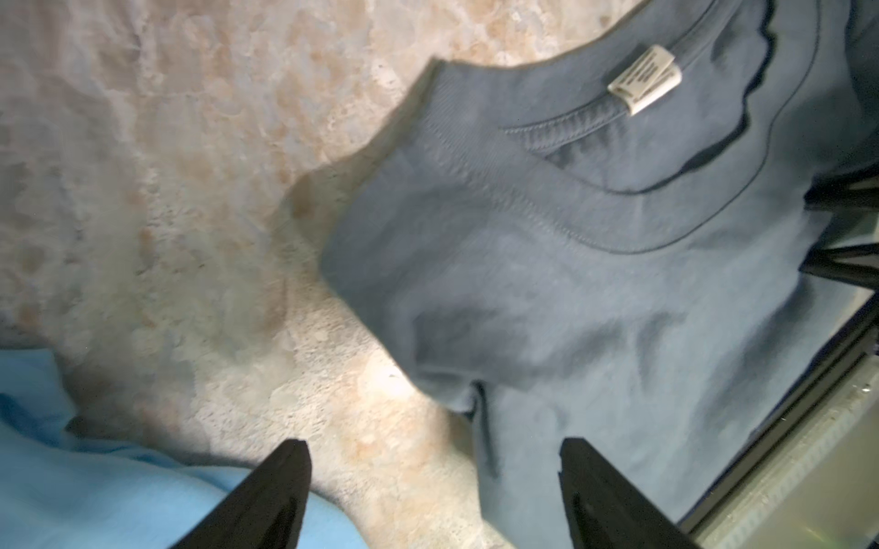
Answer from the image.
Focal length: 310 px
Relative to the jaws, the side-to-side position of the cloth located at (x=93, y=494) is 4.2 inches left.
